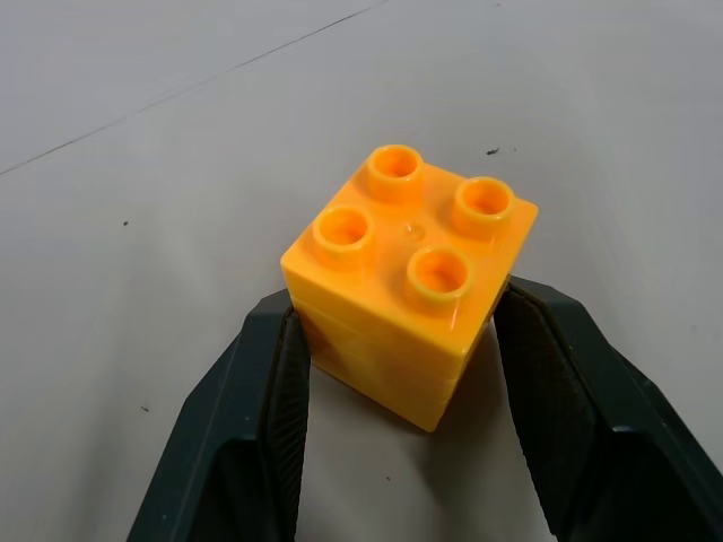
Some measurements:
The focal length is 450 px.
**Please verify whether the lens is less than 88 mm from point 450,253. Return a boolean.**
True

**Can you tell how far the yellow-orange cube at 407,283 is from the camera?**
7.0 cm.

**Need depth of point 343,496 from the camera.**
8.3 cm.

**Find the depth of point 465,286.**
6.6 cm.

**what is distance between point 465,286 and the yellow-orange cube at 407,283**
0.9 cm.

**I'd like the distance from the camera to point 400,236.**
7.8 cm.

